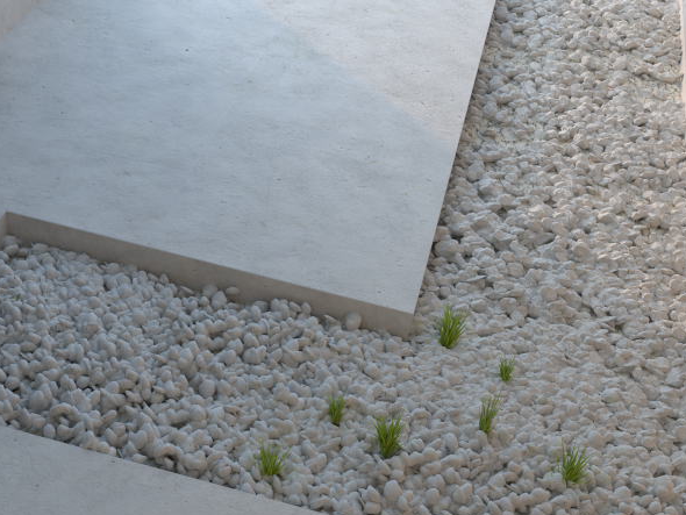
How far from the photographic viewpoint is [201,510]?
2.27 meters

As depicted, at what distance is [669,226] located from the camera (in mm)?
3539

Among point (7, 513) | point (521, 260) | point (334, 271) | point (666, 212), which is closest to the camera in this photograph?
point (7, 513)

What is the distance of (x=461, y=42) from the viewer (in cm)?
418

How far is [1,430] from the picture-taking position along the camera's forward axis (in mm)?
2369

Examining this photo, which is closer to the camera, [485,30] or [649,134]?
[649,134]

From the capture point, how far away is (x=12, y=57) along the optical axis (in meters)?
3.60

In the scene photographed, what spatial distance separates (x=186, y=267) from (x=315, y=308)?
0.38m

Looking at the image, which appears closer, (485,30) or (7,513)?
(7,513)

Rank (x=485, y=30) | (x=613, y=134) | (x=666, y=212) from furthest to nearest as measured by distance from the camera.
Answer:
1. (x=485, y=30)
2. (x=613, y=134)
3. (x=666, y=212)

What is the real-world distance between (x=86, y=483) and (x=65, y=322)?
0.54 m

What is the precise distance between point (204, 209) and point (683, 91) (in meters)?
2.26

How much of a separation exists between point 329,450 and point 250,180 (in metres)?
1.03

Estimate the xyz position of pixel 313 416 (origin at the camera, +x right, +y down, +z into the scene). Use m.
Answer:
(-0.08, 0.40, 2.58)

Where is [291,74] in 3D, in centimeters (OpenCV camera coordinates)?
(-19, -65, 378)

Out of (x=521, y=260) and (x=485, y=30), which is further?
(x=485, y=30)

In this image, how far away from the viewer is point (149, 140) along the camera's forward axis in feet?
10.9

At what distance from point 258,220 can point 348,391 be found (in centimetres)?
66

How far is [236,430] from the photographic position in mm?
2514

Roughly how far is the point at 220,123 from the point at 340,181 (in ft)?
1.56

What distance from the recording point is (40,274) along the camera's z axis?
2.85m

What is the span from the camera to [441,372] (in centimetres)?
278

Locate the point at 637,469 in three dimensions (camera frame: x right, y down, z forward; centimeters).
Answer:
(75, 54, 260)
